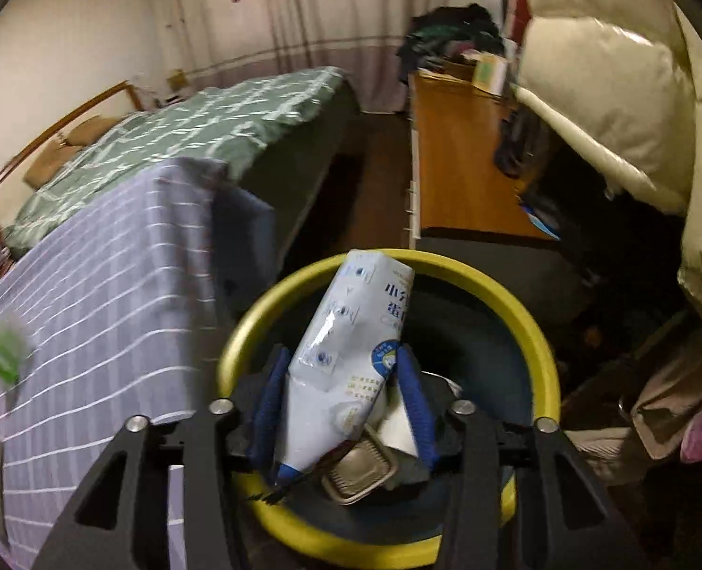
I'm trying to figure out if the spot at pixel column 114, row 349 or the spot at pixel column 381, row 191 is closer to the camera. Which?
the spot at pixel column 114, row 349
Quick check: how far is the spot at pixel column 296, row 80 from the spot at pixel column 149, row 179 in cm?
about 152.8 centimetres
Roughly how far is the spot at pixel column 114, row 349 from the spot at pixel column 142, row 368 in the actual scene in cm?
about 3.8 centimetres
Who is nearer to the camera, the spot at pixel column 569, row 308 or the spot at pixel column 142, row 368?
the spot at pixel column 142, row 368
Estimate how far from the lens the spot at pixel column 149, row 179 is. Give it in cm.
about 25.6 centimetres
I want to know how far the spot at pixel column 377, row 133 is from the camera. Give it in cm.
about 218.2 centimetres
